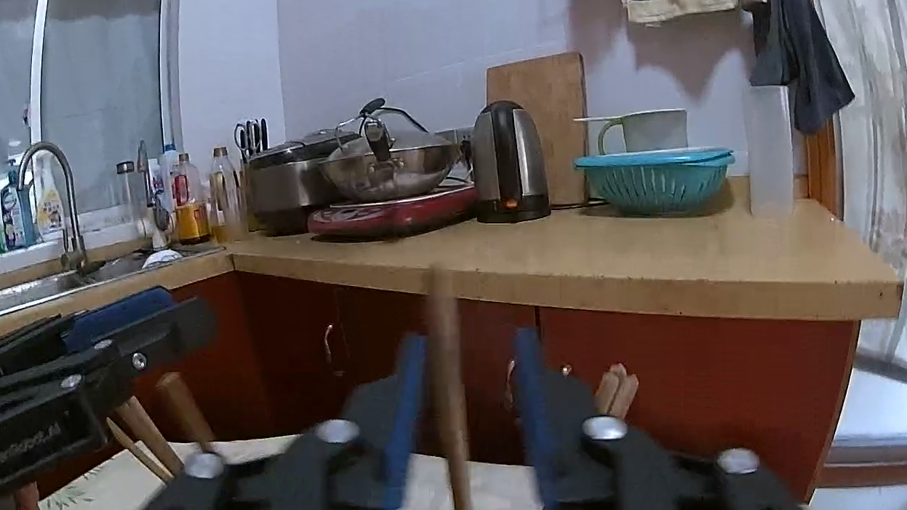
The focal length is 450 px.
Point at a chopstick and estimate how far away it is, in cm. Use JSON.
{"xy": [619, 385], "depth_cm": 14.9}
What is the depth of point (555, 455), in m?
0.071
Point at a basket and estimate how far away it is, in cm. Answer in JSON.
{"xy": [644, 182], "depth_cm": 68.6}
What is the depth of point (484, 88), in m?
1.106
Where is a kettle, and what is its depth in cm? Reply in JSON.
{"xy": [506, 142], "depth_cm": 79.3}
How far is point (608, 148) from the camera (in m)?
0.816
